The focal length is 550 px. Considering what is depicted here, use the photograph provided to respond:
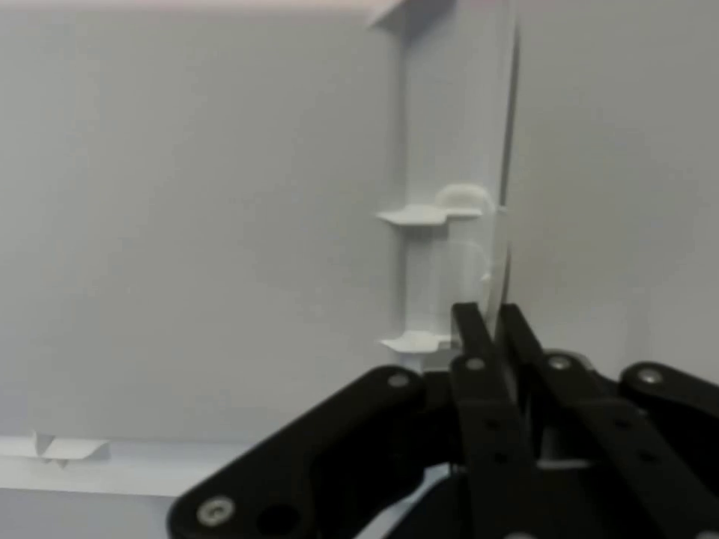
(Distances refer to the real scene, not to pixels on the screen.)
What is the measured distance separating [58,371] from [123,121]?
0.345 feet

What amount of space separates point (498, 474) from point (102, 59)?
5.26 inches

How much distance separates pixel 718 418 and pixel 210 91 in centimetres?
13.6

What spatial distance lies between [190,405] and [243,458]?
11.7cm

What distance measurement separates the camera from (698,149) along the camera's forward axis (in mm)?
136

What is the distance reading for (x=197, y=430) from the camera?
0.695ft

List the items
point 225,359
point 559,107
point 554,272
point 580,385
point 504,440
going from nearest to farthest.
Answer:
point 504,440 < point 580,385 < point 559,107 < point 554,272 < point 225,359

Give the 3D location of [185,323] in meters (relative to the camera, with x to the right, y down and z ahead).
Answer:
(-0.057, 0.018, 0.185)

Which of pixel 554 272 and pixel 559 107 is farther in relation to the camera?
pixel 554 272

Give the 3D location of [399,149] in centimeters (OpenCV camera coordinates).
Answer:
(1.1, -3.2, 14.5)

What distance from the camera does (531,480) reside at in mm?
81

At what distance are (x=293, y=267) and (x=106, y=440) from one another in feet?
0.388

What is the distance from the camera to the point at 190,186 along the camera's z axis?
6.20 inches

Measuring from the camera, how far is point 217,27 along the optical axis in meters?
0.134

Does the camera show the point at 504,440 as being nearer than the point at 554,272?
Yes

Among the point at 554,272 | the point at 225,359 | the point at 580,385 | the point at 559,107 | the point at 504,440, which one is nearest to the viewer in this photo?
the point at 504,440

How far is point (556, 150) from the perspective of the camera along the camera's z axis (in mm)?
141

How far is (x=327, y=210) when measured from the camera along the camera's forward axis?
156 mm

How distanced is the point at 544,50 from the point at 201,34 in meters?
0.082

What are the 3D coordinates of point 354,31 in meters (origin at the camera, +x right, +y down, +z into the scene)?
(-0.001, -0.056, 0.130)

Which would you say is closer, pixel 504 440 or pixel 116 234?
pixel 504 440

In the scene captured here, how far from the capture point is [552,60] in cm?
12.9

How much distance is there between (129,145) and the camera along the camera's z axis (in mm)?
154
